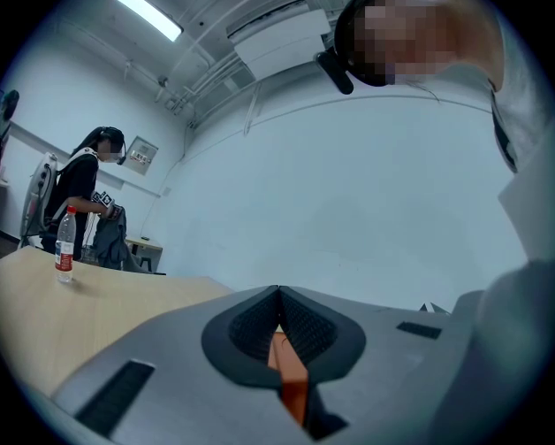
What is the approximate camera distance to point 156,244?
1.59 metres

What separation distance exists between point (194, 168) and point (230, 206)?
47.86 inches

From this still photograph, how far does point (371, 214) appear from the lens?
508mm

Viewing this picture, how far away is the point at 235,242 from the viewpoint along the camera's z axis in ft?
2.75

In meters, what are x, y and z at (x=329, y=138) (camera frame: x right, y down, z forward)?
(0.320, -0.523, 0.720)

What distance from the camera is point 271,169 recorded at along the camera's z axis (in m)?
0.87

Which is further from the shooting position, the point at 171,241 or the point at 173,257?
the point at 171,241

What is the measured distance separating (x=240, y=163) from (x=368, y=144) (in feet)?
3.13

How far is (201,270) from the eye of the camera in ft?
3.08

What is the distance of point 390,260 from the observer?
424 millimetres

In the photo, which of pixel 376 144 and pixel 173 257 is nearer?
pixel 376 144

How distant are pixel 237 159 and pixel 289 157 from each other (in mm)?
551

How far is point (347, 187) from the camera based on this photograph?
0.59 meters

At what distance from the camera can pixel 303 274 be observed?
1.901 feet

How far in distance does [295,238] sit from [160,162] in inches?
111.90

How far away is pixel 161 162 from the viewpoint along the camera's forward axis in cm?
190.9

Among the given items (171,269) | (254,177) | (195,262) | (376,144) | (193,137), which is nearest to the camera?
(376,144)

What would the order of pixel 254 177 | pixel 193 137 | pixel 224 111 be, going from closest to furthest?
pixel 254 177 < pixel 224 111 < pixel 193 137

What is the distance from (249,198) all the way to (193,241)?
0.71 metres

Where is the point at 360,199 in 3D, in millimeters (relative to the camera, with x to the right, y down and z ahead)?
(377, -105, 548)

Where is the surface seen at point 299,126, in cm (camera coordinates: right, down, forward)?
(16.1, -71.9, 87.3)

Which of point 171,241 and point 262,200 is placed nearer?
point 262,200

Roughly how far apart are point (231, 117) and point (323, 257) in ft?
7.17
